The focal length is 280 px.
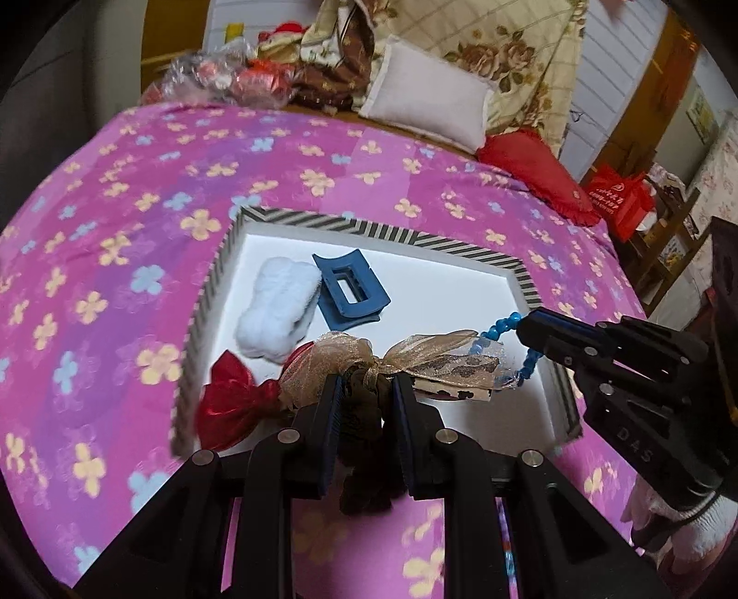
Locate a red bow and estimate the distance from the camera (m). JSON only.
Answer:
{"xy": [231, 406], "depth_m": 0.158}

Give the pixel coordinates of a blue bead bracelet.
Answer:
(505, 350)

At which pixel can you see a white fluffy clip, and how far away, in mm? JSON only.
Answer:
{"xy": [279, 310], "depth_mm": 184}

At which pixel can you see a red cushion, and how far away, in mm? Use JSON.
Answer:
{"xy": [540, 180], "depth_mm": 617}

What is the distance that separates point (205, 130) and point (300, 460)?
0.59 metres

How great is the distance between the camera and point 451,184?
44.7 cm

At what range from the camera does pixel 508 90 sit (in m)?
0.70

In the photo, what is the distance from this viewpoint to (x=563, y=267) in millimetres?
431

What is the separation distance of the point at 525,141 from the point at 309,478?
993mm

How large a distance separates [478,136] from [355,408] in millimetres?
923

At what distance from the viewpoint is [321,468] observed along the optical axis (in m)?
0.07

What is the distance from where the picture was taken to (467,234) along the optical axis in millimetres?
384

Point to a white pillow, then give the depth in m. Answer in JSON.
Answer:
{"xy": [429, 99], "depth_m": 0.675}

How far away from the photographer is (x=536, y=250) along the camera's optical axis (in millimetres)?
428

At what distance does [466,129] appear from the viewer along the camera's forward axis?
2.335 feet

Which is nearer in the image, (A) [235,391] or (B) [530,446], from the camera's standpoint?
(A) [235,391]

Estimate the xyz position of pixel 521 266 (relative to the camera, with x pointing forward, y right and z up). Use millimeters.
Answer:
(318, 191, 54)

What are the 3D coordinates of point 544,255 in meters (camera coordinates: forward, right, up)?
(0.429, 0.309, 0.096)

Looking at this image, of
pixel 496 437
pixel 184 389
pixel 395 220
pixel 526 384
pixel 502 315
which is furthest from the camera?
pixel 395 220

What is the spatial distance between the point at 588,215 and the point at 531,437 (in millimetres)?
738

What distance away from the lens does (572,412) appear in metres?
0.21

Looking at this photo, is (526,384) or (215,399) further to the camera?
(526,384)
